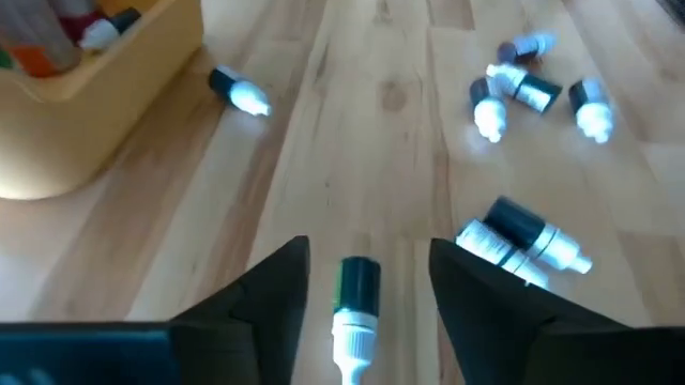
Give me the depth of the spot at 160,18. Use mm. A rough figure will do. 202
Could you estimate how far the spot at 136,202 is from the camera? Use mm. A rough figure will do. 188
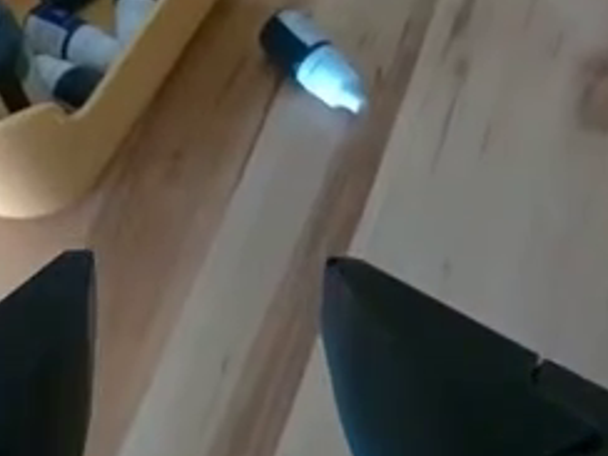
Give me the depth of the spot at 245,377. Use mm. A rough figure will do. 264
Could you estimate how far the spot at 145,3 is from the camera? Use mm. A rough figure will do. 310
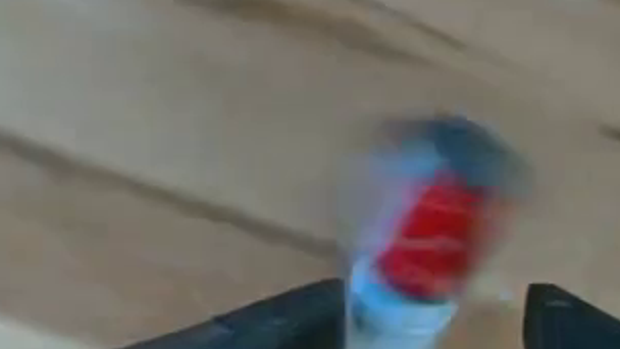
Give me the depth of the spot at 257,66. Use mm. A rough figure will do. 108
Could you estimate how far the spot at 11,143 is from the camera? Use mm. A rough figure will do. 122
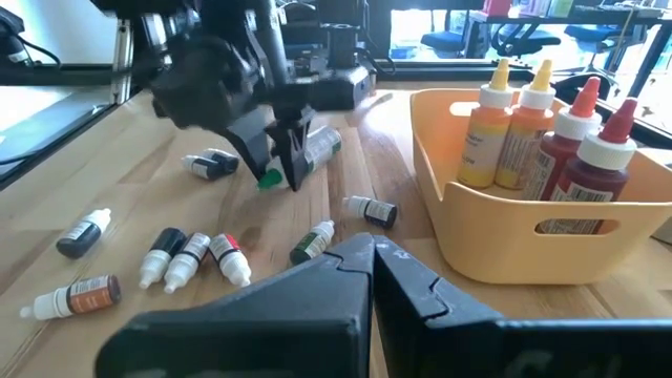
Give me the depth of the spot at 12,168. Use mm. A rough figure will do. 356
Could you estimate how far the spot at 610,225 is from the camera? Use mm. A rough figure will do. 199
